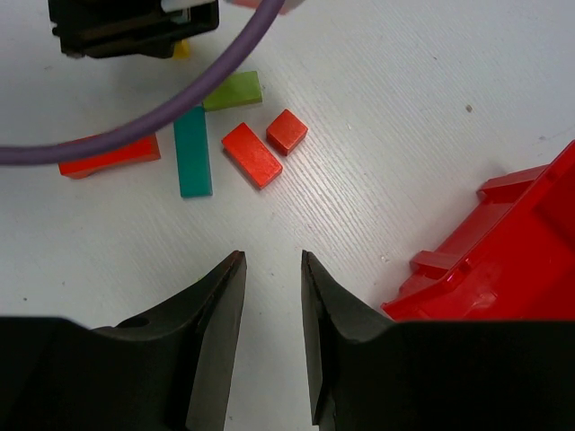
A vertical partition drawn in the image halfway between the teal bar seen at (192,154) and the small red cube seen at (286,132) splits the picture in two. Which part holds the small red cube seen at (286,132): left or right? right
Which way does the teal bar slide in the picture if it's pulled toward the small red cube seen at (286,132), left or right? right
